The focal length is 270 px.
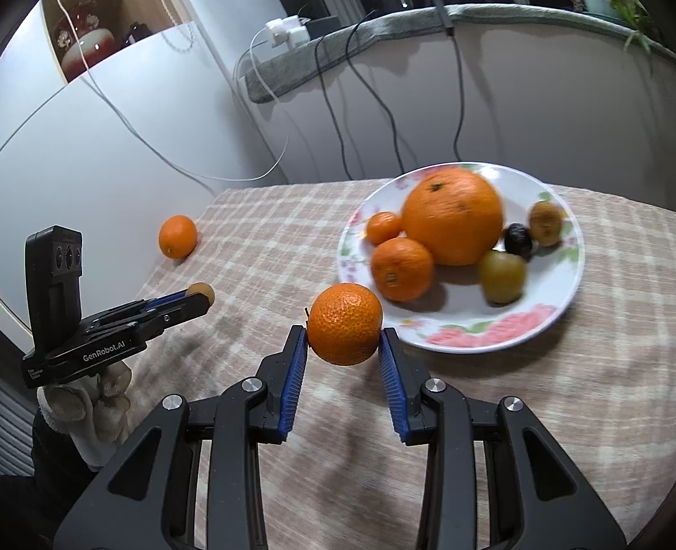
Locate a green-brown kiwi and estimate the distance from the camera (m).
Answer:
(503,277), 0.133 m

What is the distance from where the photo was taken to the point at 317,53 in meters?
0.329

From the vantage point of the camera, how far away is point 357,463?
0.404 feet

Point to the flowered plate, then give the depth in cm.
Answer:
(490,336), 11.8 cm

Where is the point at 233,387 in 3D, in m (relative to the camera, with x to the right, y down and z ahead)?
(-0.033, 0.036, 0.075)

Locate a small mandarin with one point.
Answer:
[345, 324]

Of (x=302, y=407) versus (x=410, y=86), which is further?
(x=410, y=86)

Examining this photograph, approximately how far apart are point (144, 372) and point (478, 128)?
22.56 inches

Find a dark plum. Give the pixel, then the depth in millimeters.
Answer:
(518, 239), 149 millimeters

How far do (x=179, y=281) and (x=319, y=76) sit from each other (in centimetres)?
40.3

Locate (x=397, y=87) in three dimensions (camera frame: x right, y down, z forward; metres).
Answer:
(0.095, -0.298, 0.340)

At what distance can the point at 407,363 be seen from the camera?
9.2 cm

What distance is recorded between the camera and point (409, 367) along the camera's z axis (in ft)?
0.292

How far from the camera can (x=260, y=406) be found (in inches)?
2.85

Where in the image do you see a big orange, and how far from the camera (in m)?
[452,216], 0.142 m

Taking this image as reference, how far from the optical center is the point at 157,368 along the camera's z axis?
230mm

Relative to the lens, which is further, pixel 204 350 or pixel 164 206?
pixel 164 206

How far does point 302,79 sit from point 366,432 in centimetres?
51.4

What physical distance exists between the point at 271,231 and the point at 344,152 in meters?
0.287

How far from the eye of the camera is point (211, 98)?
1.373 ft

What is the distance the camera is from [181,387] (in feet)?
0.665

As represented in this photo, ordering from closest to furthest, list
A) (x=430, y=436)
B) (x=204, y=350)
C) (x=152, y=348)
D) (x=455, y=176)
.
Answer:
(x=430, y=436), (x=455, y=176), (x=204, y=350), (x=152, y=348)
